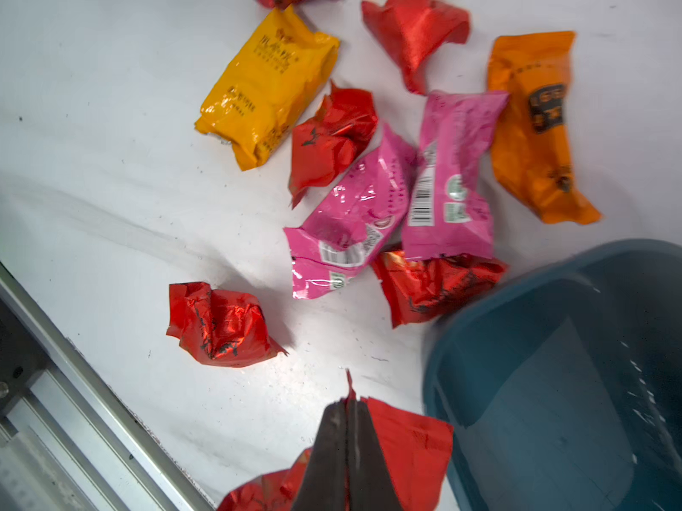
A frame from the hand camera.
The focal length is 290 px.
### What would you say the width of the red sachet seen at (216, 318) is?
4.8 cm.

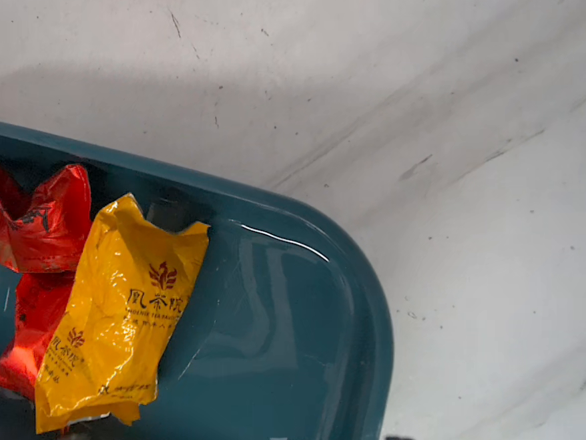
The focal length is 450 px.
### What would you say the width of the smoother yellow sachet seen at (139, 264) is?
5.1 cm.

